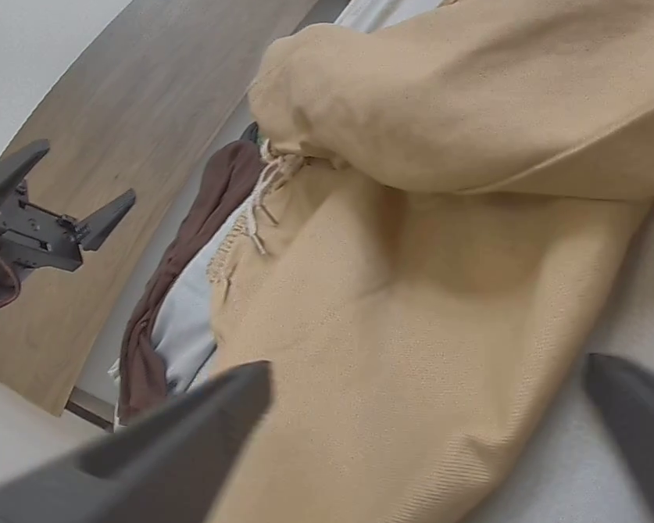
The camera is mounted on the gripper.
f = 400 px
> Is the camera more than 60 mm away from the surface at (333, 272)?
Yes
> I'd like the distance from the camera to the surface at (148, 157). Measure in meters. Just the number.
0.907
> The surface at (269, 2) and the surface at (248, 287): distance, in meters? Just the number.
1.000
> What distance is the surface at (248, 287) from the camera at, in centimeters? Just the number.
32.6
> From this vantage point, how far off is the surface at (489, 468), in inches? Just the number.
3.1
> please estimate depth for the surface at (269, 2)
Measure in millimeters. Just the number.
1002
